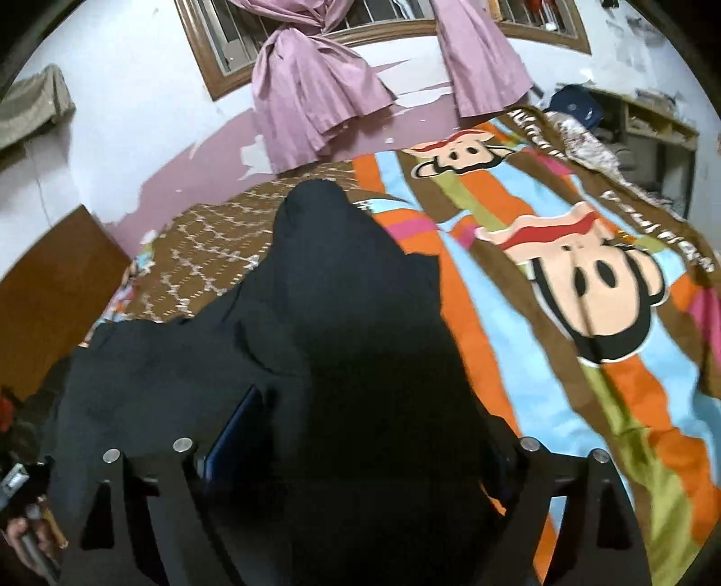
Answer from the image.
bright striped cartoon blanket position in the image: <563, 292>
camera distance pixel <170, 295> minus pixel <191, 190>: -479 mm
